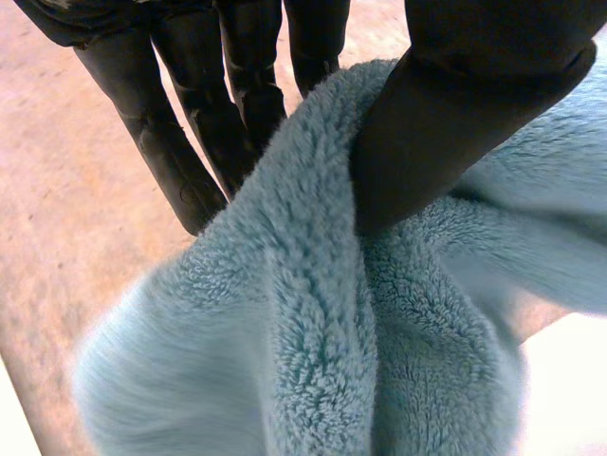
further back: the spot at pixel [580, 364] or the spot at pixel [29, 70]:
the spot at pixel [29, 70]
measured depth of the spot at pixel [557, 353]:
0.58 m
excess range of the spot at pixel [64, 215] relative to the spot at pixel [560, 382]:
0.09 m
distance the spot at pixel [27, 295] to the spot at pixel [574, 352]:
0.85 m
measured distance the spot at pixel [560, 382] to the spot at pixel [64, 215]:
0.79 m
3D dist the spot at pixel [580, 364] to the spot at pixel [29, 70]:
0.98 m
